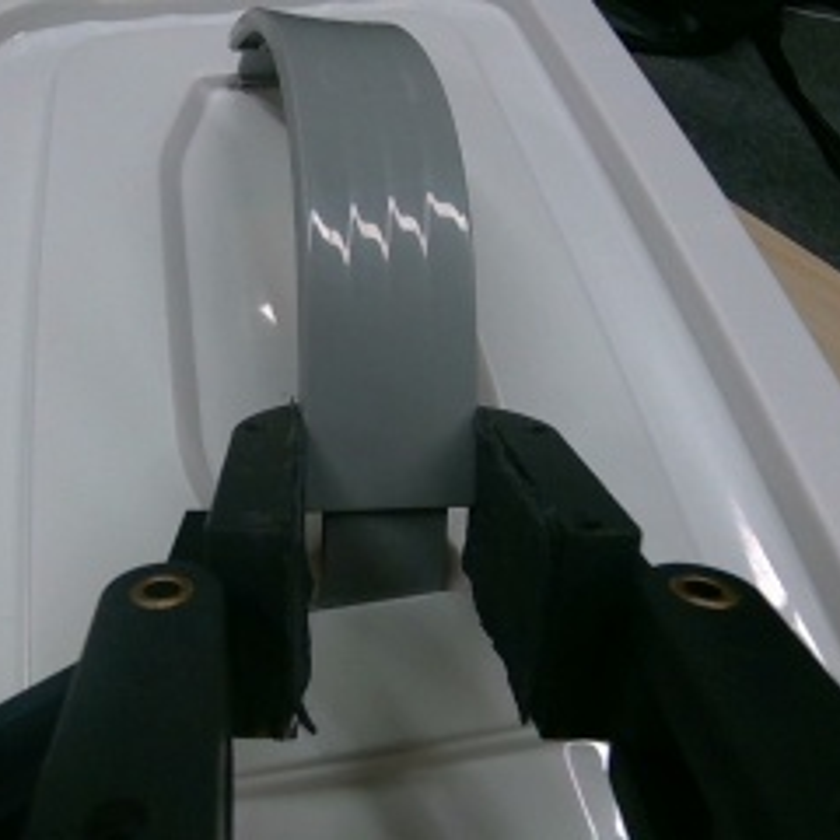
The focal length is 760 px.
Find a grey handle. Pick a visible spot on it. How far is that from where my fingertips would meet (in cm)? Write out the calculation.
Where the fingertips would meet: at (383, 478), depth ≈ 11.2 cm
Grey handle: at (379, 295), depth ≈ 10.4 cm
Forward = object depth - fingertip depth = 10.4 - 11.2 = -0.8 cm
Right of the fingertips ≈ -0.1 cm
Down from the fingertips ≈ -2.6 cm
Straight-line distance = sqrt(forward^2 + right^2 + down^2) = sqrt((-0.8)^2 + (-0.1)^2 + (-2.6)^2) = 2.7 cm
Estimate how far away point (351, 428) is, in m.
0.104
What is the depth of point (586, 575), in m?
0.076
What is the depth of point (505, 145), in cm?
23.2
